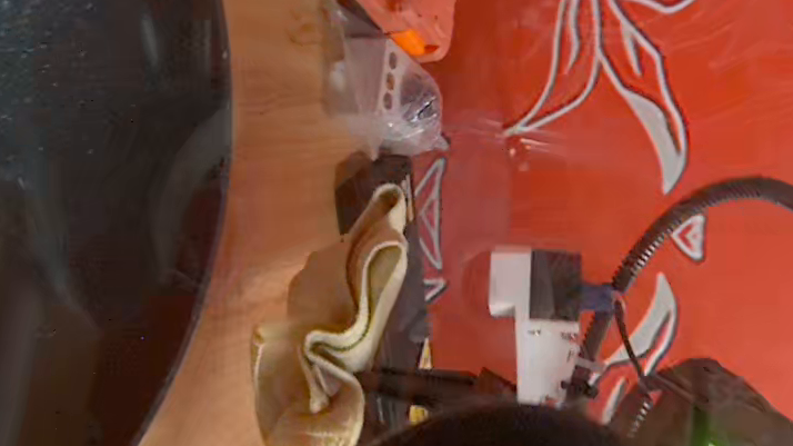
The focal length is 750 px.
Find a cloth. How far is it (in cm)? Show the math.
Location: (313, 350)
Edges: (253, 362), (363, 393)
Size in pixels = √((363 - 253)² + (393 - 362)²) = 114 px
Physical size ≈ 5.9 cm
Distance = focal length × physical size / size in pixels = 750 × 5.9 / 114 = 38.8 cm
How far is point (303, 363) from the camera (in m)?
0.36
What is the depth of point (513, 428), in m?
0.08
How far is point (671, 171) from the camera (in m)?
0.70
